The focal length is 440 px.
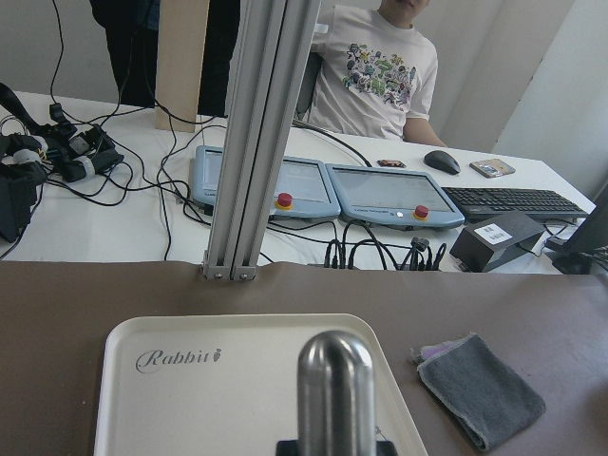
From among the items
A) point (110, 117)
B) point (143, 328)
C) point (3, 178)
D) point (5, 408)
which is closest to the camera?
point (5, 408)

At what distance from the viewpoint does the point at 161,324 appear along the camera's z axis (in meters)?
0.49

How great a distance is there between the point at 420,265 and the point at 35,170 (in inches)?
26.37

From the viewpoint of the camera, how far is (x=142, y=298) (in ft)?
1.69

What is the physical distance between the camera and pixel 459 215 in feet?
3.33

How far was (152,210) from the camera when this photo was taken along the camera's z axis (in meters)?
0.82

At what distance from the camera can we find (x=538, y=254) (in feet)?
3.39

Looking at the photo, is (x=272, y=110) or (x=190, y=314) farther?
(x=190, y=314)

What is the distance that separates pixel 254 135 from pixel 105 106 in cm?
78.5

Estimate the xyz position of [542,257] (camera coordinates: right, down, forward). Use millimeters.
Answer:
(553, 64, 1025)

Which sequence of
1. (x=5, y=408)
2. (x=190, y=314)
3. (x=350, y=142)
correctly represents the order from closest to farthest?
(x=5, y=408) → (x=190, y=314) → (x=350, y=142)

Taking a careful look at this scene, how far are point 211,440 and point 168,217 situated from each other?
0.49 metres

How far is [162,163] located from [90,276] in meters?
0.47

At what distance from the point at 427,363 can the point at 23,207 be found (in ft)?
2.04

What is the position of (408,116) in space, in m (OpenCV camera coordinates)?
(0.407, -0.445, 1.723)

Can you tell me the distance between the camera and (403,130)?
1.72 metres

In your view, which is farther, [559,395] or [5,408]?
[559,395]

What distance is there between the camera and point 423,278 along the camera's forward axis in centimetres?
67.8

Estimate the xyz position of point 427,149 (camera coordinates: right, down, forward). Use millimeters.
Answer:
(388, -254, 1388)

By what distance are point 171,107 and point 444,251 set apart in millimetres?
700

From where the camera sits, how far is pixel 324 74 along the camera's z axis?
1655 mm

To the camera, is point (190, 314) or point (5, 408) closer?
point (5, 408)

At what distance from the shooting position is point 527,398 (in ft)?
1.73
